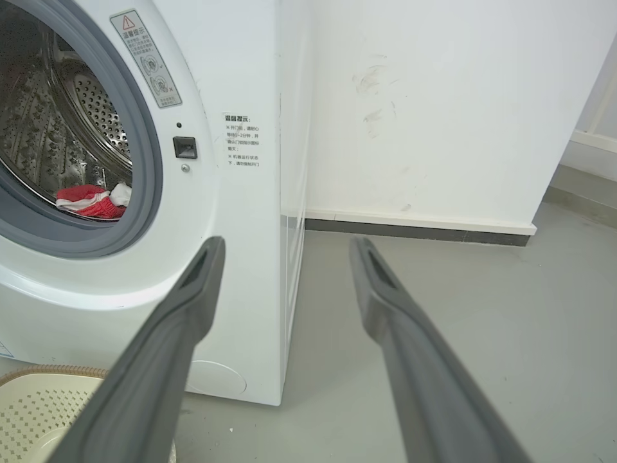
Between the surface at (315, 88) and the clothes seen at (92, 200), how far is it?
roughly 57.1cm

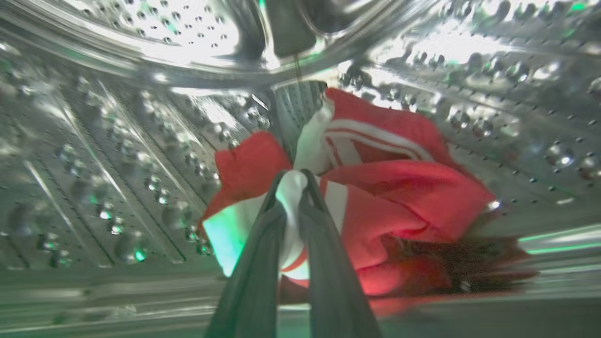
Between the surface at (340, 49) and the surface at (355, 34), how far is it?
roughly 2.3cm

